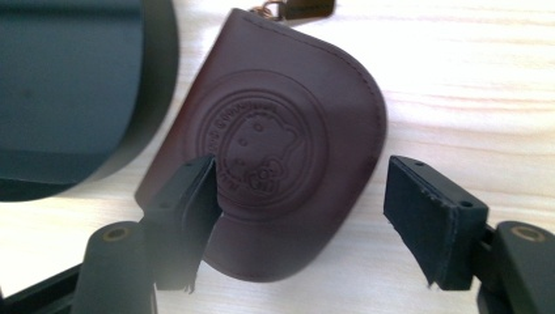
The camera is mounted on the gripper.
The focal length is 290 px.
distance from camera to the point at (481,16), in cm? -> Close to 12 centimeters.
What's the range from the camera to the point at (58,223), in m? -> Approximately 0.16 meters.
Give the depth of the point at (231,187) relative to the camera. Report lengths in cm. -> Approximately 12 centimeters.
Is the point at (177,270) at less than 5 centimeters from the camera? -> no
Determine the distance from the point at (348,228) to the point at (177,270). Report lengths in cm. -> My estimate is 10 centimeters.
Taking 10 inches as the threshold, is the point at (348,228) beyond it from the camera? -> no
